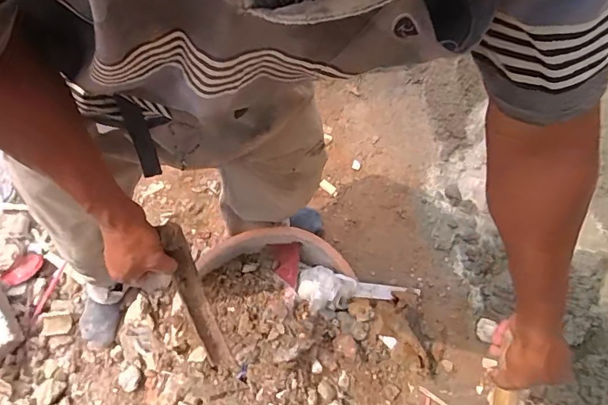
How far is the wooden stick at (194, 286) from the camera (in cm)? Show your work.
Edges: (165, 223), (223, 367)
Real span ~ 23.0 cm
Span in the image = sqrt((223 - 165)**2 + (367 - 223)**2) = 155 px
Focal length ~ 440 px
Depth = focal length * real span / span in the image = 440 * 23.0 / 155 = 65.3 cm
